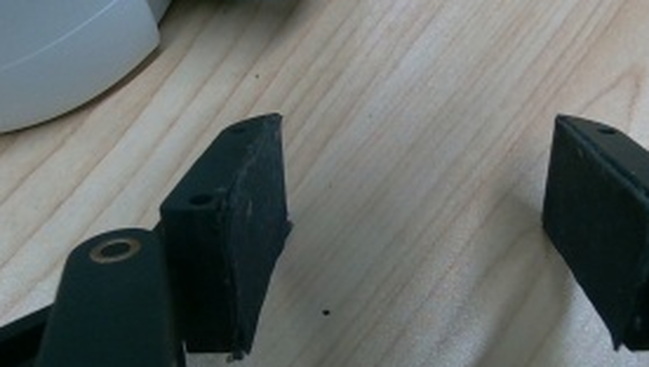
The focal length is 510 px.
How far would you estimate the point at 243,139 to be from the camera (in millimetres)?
88

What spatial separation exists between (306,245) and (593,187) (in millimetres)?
57

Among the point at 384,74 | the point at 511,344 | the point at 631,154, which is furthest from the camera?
the point at 384,74

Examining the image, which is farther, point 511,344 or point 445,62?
point 445,62

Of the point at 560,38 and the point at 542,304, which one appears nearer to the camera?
the point at 542,304

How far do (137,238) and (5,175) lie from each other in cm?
6.4

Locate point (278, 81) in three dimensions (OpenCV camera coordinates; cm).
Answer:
(-1.1, -2.5, 12.5)

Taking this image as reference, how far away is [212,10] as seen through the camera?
0.136m

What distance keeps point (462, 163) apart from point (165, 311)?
7.3 centimetres

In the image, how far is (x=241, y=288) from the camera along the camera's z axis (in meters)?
0.077

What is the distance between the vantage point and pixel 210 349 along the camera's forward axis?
0.259 feet

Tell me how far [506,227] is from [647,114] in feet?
0.152

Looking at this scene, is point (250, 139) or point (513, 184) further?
point (513, 184)

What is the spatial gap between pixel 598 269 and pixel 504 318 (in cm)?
2.6

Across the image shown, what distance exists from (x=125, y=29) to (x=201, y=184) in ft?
0.188

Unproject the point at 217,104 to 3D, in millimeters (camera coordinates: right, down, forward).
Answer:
(-25, -19, 124)

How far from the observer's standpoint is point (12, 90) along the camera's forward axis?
0.360 ft

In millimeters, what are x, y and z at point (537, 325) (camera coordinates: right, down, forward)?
(41, 28, 95)

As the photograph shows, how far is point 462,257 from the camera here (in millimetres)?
103

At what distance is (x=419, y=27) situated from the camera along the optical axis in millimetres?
128

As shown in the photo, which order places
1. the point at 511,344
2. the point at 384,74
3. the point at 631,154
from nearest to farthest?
the point at 631,154 → the point at 511,344 → the point at 384,74

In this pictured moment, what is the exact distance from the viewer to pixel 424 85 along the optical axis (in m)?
0.121

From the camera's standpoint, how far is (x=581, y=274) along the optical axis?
0.265 ft
